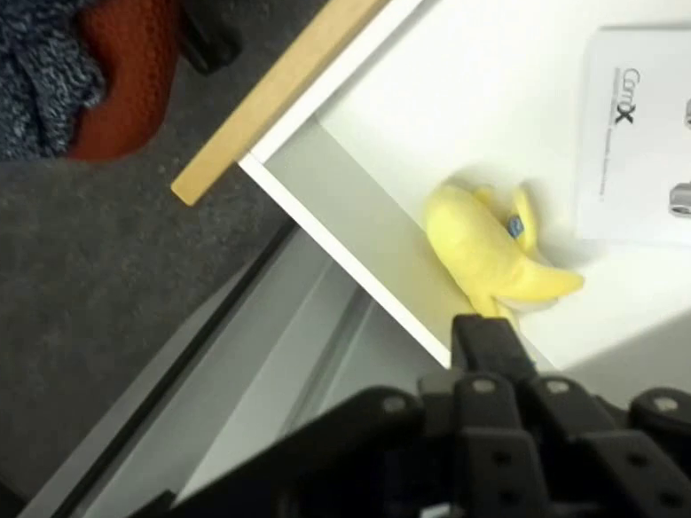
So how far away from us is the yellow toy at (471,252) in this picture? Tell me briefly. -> Roughly 0.475 m.
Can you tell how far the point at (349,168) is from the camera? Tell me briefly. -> Somewhere near 0.517 m.
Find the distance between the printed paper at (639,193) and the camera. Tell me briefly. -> The camera is 0.462 m from the printed paper at (639,193).
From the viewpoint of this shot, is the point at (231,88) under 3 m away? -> Yes.
